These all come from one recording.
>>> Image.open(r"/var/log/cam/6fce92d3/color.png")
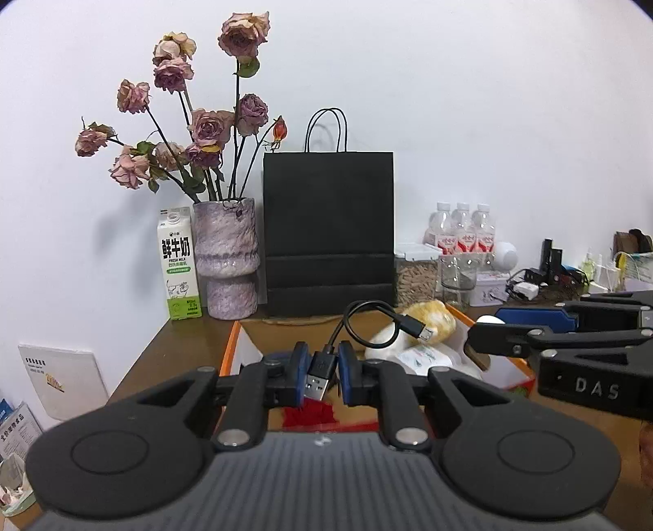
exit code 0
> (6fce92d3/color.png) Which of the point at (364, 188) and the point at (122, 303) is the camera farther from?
It would be the point at (122, 303).
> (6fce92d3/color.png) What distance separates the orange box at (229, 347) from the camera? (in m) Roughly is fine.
Close to 0.35 meters.
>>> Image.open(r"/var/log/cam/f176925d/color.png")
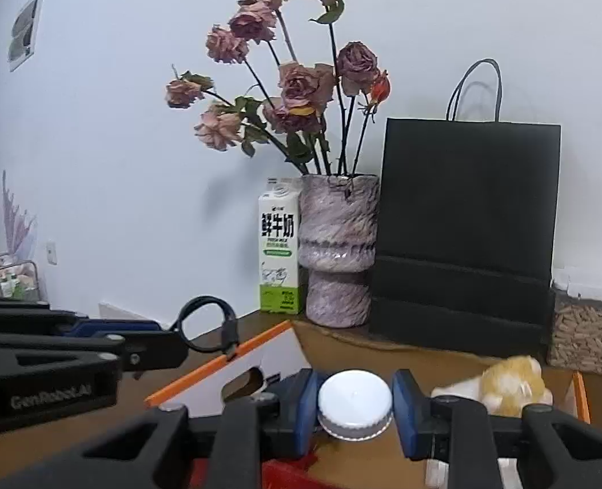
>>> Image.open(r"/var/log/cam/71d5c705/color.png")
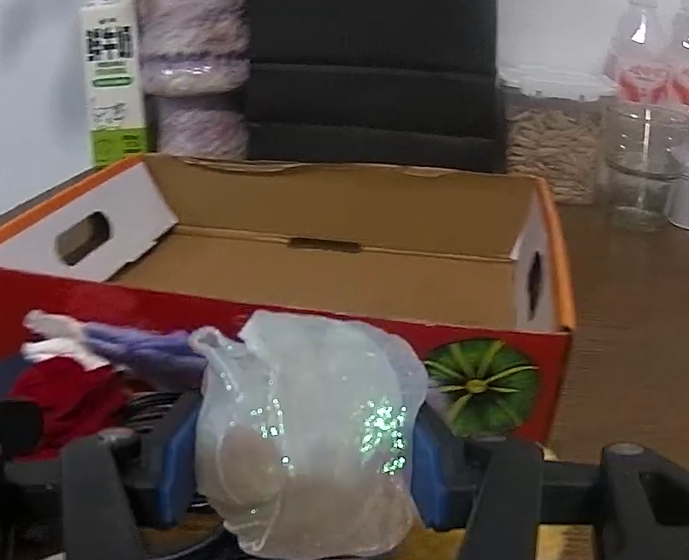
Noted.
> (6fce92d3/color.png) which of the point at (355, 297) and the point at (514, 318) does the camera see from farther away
The point at (355, 297) is further.
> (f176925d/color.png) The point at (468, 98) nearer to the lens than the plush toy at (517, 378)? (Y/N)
N
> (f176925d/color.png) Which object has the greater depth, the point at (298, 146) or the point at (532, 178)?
The point at (298, 146).
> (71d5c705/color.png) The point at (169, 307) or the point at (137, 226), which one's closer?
The nearer one is the point at (169, 307).
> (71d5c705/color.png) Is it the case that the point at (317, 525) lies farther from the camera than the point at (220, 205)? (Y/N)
N
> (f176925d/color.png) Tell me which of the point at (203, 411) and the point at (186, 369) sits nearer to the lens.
That's the point at (203, 411).
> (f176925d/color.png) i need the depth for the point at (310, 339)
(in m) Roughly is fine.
The point at (310, 339) sits about 0.49 meters away.
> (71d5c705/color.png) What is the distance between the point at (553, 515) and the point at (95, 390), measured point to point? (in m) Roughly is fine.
I get 0.21 meters.
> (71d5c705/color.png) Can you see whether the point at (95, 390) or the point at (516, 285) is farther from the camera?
The point at (516, 285) is further away.
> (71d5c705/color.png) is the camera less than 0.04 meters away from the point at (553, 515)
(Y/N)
N
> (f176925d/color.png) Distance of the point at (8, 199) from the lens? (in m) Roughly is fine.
Its depth is about 1.77 meters.
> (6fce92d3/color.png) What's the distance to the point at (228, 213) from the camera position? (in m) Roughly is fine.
I'd estimate 0.54 meters.
